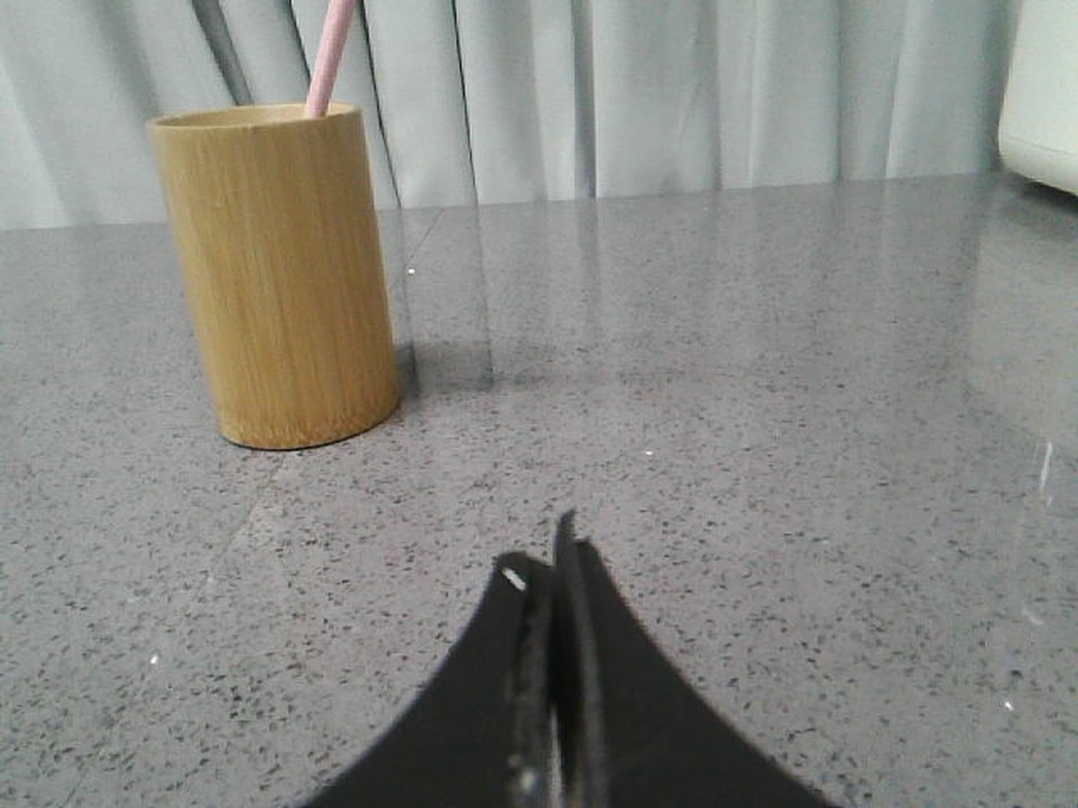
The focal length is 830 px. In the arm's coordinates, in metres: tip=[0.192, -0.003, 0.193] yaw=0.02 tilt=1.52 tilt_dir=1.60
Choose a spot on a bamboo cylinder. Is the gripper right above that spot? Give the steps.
Bamboo cylinder: at (266, 186)
Going straight down, the gripper lands: below the picture
Gap right in the picture ≈ -0.099 m
Gap up in the picture ≈ 0.211 m
Picture right, in the arm's axes = (cos(yaw), sin(yaw)) = (cos(0.02), sin(0.02)) = (1.000, 0.020)
Picture up, in the arm's axes = (-sin(yaw), cos(yaw)) = (-0.020, 1.000)
Move = gap right × picture right + gap up × picture up = -0.099 × (1.000, 0.020) + 0.211 × (-0.020, 1.000) = (-0.103, 0.209) m
Goal = tip + move = (0.192, -0.003) + (-0.103, 0.209) = (0.089, 0.206) m
Distance to move = √((-0.103)² + 0.209²) = 0.233 m
Lined up (within 0.02 m)? 0.233 ≥ 0.02, so no
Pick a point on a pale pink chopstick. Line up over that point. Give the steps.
Pale pink chopstick: at (330, 41)
Going straight down, the gripper lands: below the picture
Gap right in the picture ≈ -0.068 m
Gap up in the picture ≈ 0.221 m
Picture right, in the arm's axes = (cos(yaw), sin(yaw)) = (cos(0.02), sin(0.02)) = (1.000, 0.020)
Picture up, in the arm's axes = (-sin(yaw), cos(yaw)) = (-0.020, 1.000)
Move = gap right × picture right + gap up × picture up = -0.068 × (1.000, 0.020) + 0.221 × (-0.020, 1.000) = (-0.072, 0.220) m
Goal = tip + move = (0.192, -0.003) + (-0.072, 0.220) = (0.120, 0.217) m
Distance to move = √((-0.072)² + 0.220²) = 0.231 m
Lined up before the move (within 0.02 m)? 0.231 ≥ 0.02, so no
